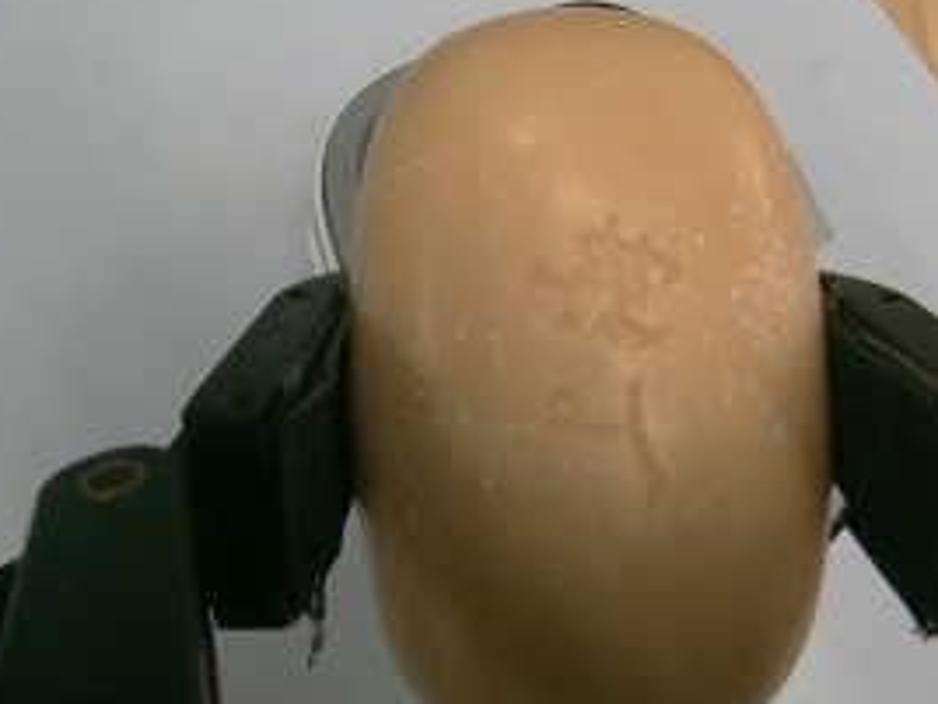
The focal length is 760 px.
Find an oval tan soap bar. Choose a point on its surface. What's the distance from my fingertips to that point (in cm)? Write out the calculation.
Where the fingertips would meet: at (580, 327), depth ≈ 11.2 cm
Oval tan soap bar: at (589, 422), depth ≈ 7.3 cm
Forward = object depth − fingertip depth = 7.3 − 11.2 = -3.9 cm
Right of the fingertips ≈ -0.2 cm
Down from the fingertips ≈ 0.7 cm
Straight-line distance = √(forward² + right² + down²) = √((-3.9)² + (-0.2)² + 0.7²) = 4.0 cm
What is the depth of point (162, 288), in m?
0.194
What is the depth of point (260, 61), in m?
0.211
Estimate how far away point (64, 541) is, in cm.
5.8
